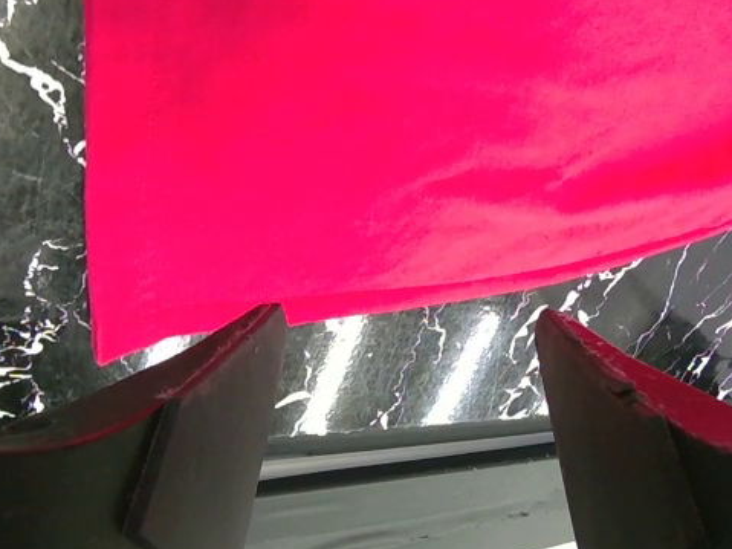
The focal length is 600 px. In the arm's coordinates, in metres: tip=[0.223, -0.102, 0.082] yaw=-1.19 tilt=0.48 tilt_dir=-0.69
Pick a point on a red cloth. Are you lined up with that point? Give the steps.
Red cloth: pixel (379, 90)
Going straight down, the gripper lands at: (324, 181)
Gap right in the image ≈ 0.020 m
Gap up in the image ≈ 0.030 m
Image right, in the arm's axes = (cos(yaw), sin(yaw)) = (cos(-1.19), sin(-1.19)) = (0.372, -0.928)
Image up, in the arm's axes = (-sin(yaw), cos(yaw)) = (0.928, 0.372)
Move = gap right × image right + gap up × image up = 0.020 × (0.372, -0.928) + 0.030 × (0.928, 0.372) = (0.035, -0.007) m
Goal = tip + move = (0.223, -0.102) + (0.035, -0.007) = (0.258, -0.109) m
Distance to move = √(0.035² + (-0.007)²) = 0.036 m
Lined up (within 0.02 m)? 0.036 ≥ 0.02, so no
